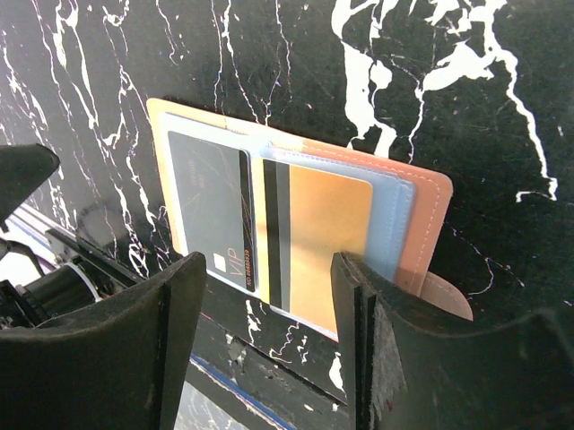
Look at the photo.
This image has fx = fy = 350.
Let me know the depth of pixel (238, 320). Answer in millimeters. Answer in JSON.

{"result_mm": 245}

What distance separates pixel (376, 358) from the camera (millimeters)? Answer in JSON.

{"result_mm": 84}

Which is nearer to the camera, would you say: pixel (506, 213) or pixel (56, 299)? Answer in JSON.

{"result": "pixel (506, 213)"}

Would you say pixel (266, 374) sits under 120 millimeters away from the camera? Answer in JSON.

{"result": false}

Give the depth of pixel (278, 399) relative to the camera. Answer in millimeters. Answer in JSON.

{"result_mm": 267}

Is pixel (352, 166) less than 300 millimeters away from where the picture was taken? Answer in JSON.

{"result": true}

